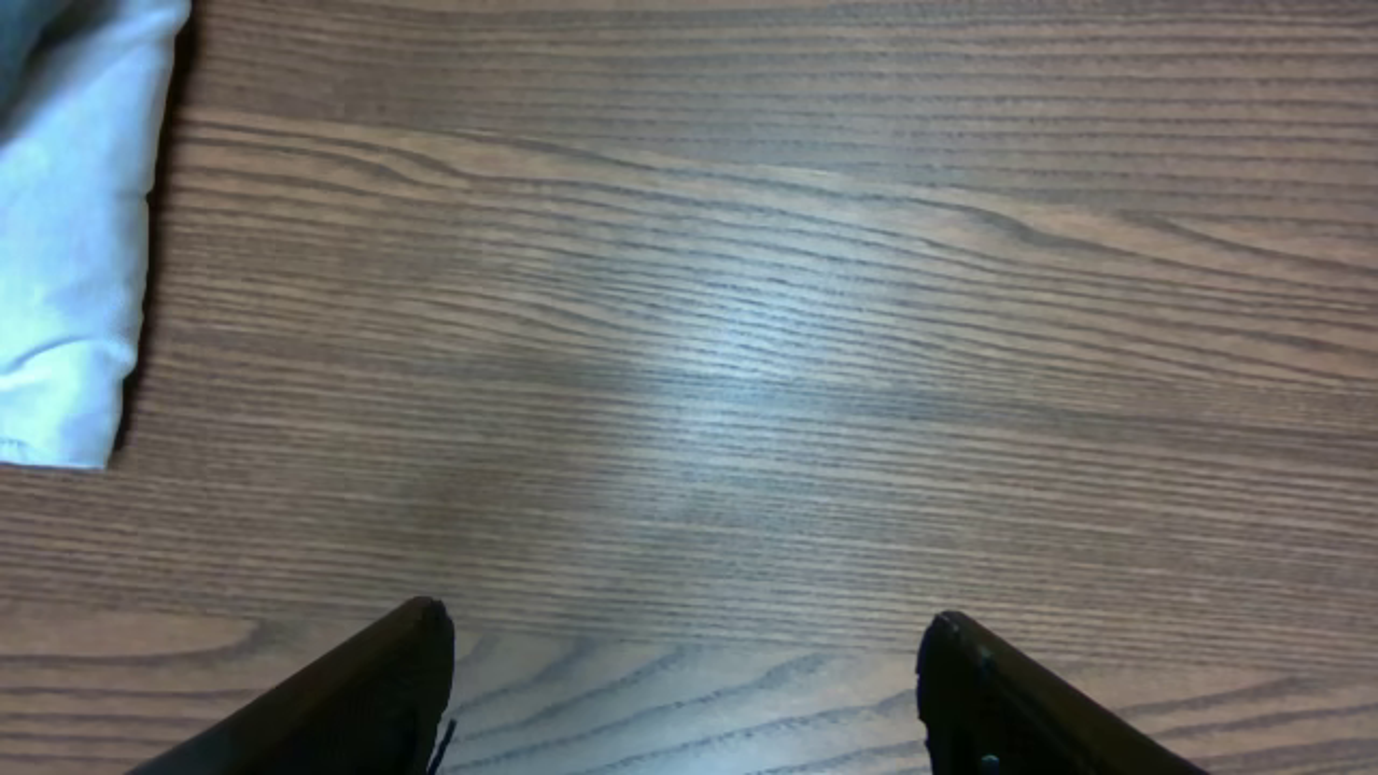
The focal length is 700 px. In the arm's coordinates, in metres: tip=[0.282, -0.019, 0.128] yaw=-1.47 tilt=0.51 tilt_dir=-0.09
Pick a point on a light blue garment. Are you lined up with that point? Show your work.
Light blue garment: at (82, 117)
Spot straight below the gripper: (644, 508)
Gap right in the picture ≈ -0.152 m
Gap up in the picture ≈ 0.108 m
Picture right, in the arm's axes = (cos(yaw), sin(yaw)) = (cos(-1.47), sin(-1.47)) = (0.101, -0.995)
Picture up, in the arm's axes = (-sin(yaw), cos(yaw)) = (0.995, 0.101)
Move = gap right × picture right + gap up × picture up = -0.152 × (0.101, -0.995) + 0.108 × (0.995, 0.101) = (0.092, 0.162) m
Goal = tip + move = (0.282, -0.019) + (0.092, 0.162) = (0.374, 0.143) m
Length of the move = √(0.092² + 0.162²) = 0.186 m
Lined up (within 0.02 m)? 0.186 ≥ 0.02, so no
